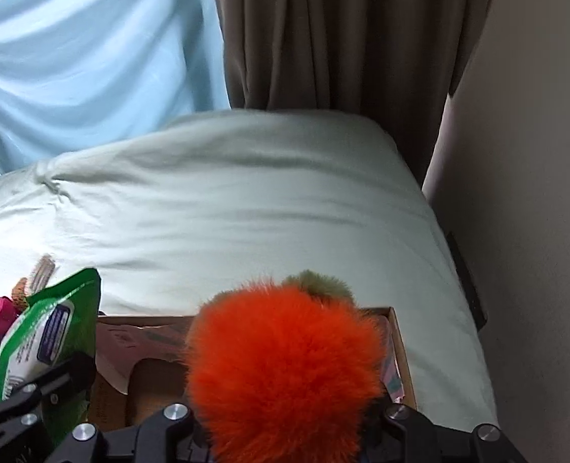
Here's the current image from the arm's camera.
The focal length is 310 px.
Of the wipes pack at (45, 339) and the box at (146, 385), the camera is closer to the wipes pack.
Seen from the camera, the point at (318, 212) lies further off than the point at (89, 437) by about 439 mm.
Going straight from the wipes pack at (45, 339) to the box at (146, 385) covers 254 mm.
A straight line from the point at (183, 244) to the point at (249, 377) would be 422 mm long.
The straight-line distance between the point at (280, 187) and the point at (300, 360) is 477 mm.
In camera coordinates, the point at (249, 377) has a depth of 70 mm.
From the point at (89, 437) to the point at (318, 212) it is 459 mm.
